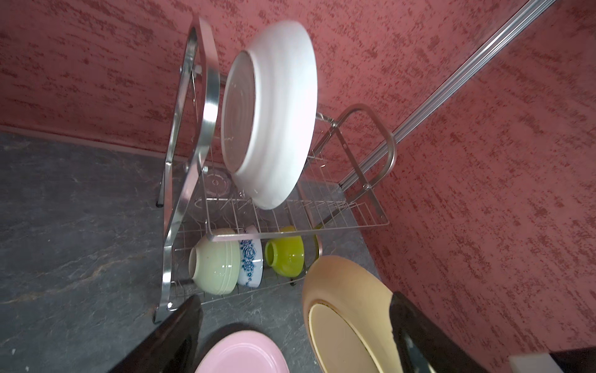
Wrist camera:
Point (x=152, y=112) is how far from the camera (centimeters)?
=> 49.7
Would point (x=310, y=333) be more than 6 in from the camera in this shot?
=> Yes.
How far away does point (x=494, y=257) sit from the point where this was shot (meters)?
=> 0.592
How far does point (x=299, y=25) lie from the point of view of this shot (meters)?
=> 0.195
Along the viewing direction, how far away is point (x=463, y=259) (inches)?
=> 25.5
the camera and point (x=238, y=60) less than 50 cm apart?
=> Yes.
